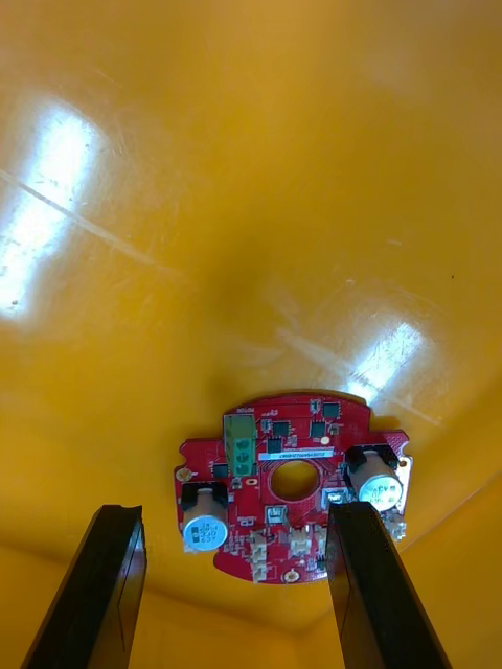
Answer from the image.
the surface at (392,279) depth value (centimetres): 13
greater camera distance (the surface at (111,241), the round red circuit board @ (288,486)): round red circuit board @ (288,486)
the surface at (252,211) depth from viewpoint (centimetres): 12
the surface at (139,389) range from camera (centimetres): 14
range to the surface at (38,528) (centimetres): 17
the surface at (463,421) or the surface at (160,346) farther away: surface at (463,421)
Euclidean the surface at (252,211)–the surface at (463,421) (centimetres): 12
